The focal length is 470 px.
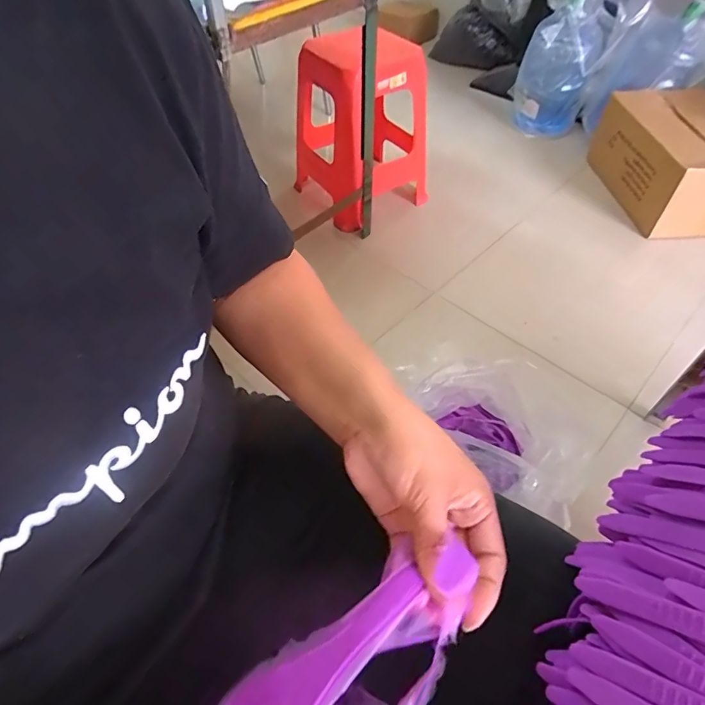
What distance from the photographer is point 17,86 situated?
0.17m

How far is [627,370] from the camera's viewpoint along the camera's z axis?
129.8cm

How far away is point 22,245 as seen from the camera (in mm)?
177

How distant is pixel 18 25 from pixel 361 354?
228 mm

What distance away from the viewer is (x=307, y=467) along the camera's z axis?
49.2 centimetres

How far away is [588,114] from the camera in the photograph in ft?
7.29

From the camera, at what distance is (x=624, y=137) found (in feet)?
5.71

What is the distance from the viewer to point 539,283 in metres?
1.94

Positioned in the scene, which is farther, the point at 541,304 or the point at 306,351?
the point at 541,304

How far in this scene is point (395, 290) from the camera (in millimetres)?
1617

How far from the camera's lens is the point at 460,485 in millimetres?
280

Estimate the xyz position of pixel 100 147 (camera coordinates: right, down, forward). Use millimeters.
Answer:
(-104, -85, 193)

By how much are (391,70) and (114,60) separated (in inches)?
61.06

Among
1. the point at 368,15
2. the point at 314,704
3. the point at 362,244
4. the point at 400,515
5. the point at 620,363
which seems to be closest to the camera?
the point at 314,704

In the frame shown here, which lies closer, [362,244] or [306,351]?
[306,351]

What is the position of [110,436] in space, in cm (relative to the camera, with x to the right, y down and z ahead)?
(-11.6, 4.0, 22.4)

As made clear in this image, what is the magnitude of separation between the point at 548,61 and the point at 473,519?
2.40 m

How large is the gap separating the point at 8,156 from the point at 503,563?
0.30m

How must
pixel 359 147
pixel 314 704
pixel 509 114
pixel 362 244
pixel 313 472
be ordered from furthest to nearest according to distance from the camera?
pixel 509 114
pixel 362 244
pixel 359 147
pixel 313 472
pixel 314 704

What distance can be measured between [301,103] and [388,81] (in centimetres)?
35.8

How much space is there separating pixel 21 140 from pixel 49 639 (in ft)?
0.90

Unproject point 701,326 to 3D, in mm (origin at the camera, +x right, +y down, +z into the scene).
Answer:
(777, -58, 1042)

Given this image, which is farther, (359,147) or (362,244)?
(362,244)
